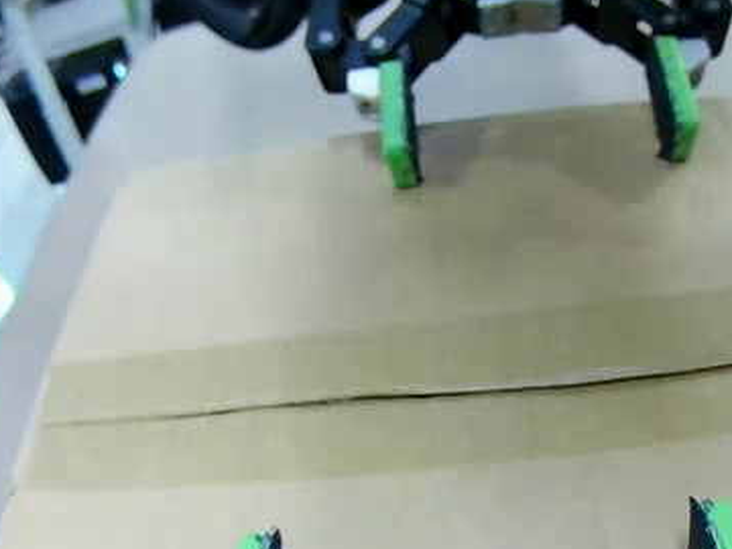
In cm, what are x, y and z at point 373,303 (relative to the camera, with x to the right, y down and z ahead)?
(0.2, 0.8, 21.0)

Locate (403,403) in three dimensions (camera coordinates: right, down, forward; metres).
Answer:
(0.009, 0.032, 0.184)

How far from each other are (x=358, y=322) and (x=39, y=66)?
5.253ft

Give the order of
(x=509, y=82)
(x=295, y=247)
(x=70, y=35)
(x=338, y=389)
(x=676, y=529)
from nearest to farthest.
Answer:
(x=676, y=529), (x=338, y=389), (x=295, y=247), (x=509, y=82), (x=70, y=35)

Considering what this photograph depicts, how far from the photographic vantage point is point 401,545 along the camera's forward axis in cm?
15.5

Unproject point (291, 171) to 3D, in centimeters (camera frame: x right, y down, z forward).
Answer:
(-2.9, -4.0, 28.9)

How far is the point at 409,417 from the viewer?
180 mm

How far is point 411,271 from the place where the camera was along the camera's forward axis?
0.22 m

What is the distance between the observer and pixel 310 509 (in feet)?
0.55

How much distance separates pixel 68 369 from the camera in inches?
8.62

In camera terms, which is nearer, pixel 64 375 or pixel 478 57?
pixel 64 375

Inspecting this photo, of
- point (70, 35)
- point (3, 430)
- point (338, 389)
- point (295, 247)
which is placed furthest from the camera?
point (70, 35)

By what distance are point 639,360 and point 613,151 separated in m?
0.11

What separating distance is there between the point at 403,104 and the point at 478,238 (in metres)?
0.06

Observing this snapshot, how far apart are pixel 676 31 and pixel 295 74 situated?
338 mm

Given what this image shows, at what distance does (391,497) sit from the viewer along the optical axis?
16.5 centimetres

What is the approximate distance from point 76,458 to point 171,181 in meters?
0.14

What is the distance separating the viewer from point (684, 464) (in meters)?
0.15

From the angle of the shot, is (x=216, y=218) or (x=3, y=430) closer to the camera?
(x=216, y=218)

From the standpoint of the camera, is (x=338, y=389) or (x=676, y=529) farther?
(x=338, y=389)

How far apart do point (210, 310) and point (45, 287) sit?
0.24m

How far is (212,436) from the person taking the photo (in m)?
0.19

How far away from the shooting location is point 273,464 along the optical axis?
6.99 inches
